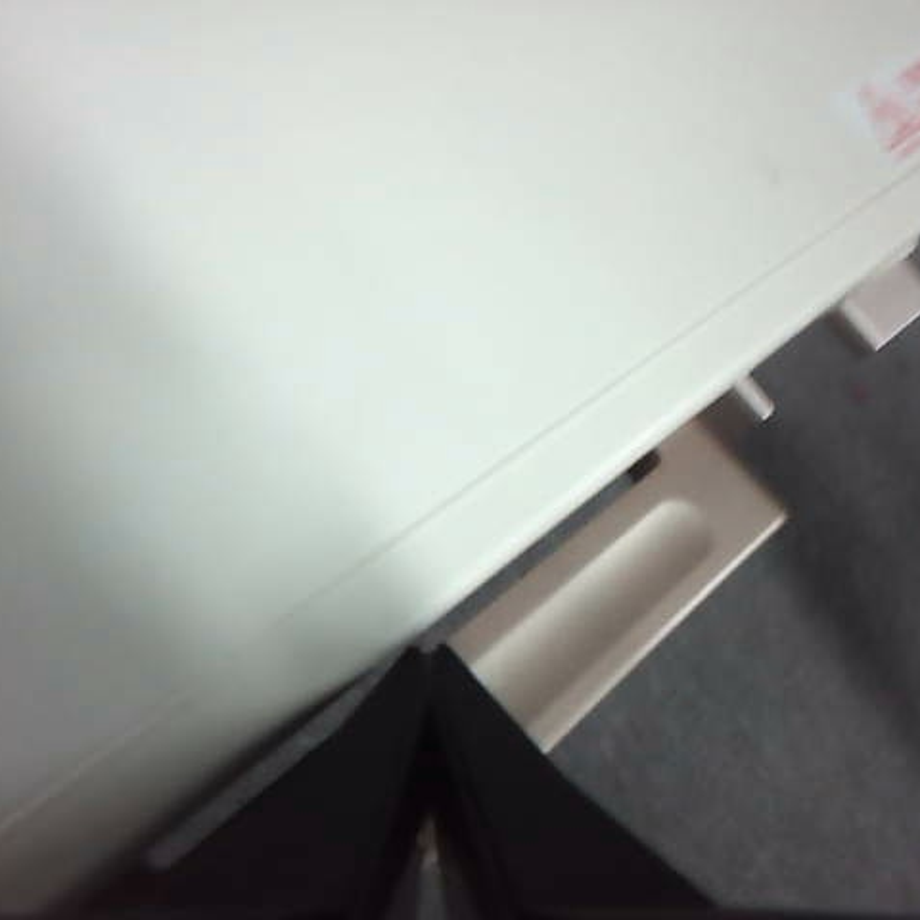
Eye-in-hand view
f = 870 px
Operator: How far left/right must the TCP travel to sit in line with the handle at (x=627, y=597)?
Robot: 33 mm to the right, approximately.
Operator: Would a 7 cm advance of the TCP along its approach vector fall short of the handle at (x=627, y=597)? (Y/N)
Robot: N
